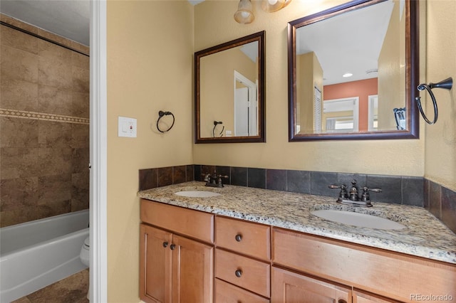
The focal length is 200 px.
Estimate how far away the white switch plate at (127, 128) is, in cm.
138.9
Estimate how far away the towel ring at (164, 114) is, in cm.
161.9
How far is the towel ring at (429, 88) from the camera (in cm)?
81.6
